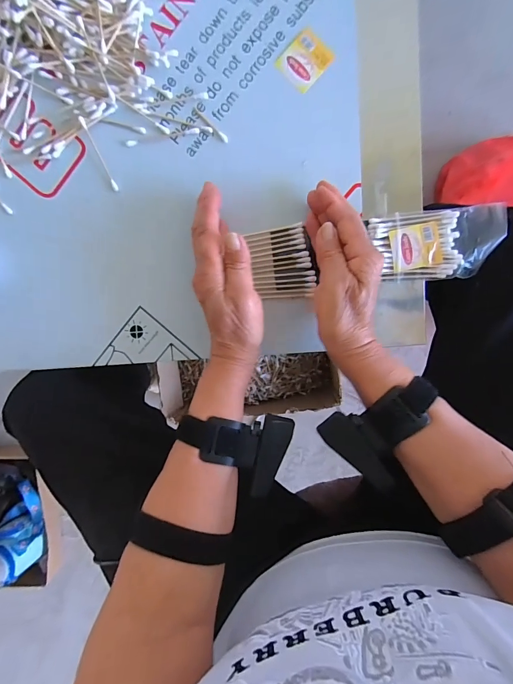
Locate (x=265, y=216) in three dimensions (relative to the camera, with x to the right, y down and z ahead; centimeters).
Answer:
(0.9, -12.8, 36.4)

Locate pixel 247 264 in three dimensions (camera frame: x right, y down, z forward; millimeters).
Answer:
(-7, -63, 290)

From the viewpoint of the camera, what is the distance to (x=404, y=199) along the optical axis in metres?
0.34

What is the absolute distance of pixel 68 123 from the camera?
1.150 feet

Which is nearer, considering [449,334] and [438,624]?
[438,624]

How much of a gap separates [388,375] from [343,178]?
196 mm

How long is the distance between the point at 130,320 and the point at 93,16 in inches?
11.03

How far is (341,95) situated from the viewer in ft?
1.09

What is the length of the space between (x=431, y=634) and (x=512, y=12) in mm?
1068

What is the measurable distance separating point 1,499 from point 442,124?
4.332 ft

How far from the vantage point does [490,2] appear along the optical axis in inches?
28.45

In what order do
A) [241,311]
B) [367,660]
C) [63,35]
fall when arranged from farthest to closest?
1. [63,35]
2. [241,311]
3. [367,660]

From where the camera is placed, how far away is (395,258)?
339mm

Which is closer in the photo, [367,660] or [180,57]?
[367,660]

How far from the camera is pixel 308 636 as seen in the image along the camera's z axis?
18.1cm

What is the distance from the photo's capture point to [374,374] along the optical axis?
28.1 cm

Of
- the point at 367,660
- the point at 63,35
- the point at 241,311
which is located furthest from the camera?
the point at 63,35

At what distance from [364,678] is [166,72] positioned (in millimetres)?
468

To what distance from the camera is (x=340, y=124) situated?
337 mm

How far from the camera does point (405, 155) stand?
0.34 meters

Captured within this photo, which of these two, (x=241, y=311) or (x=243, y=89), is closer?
(x=241, y=311)

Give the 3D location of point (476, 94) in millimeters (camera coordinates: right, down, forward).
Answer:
(476, -537, 769)

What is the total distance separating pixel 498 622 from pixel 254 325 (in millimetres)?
223
